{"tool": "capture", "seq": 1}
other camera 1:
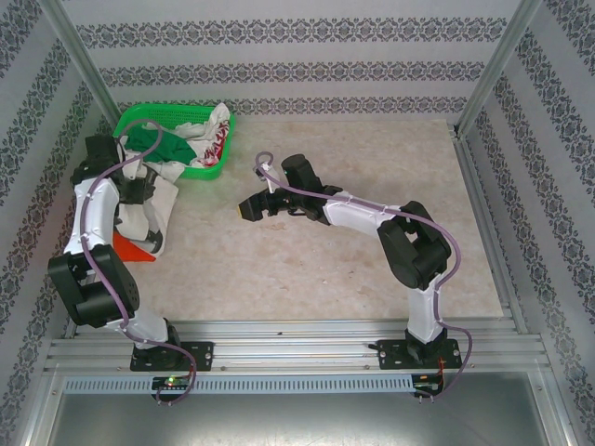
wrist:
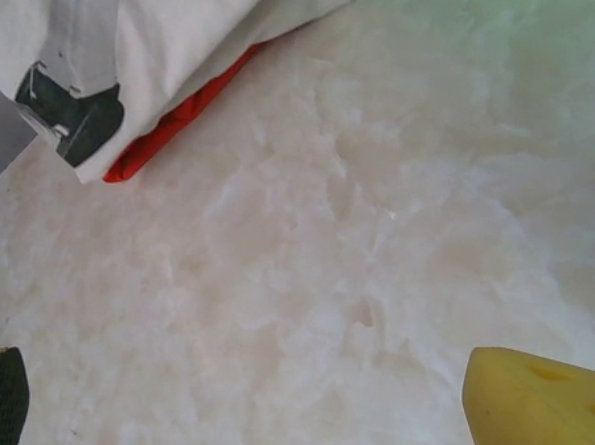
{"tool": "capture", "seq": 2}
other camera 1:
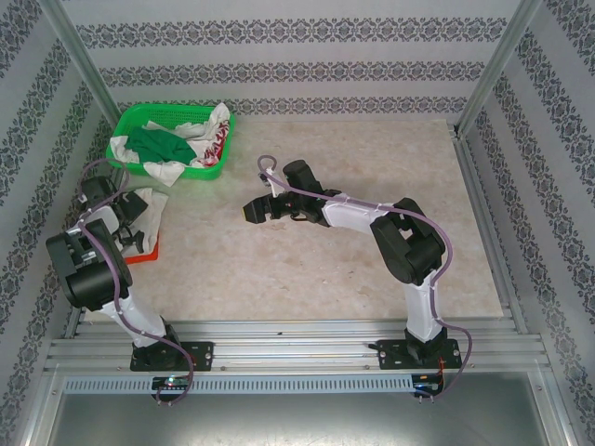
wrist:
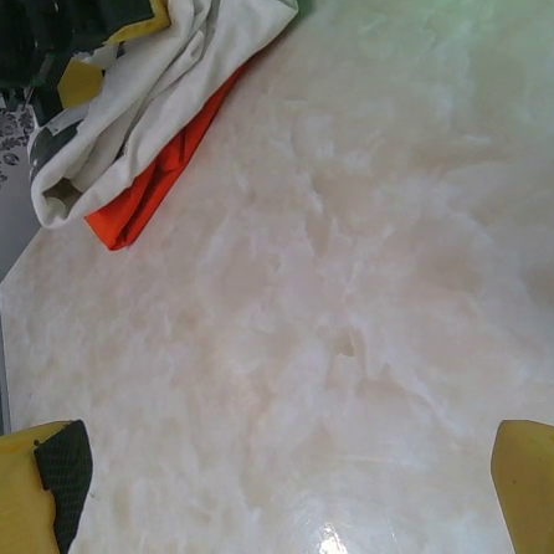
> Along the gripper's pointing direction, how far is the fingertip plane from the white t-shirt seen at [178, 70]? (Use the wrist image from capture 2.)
27.2cm
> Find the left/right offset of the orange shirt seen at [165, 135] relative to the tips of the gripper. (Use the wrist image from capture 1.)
left 5.5cm
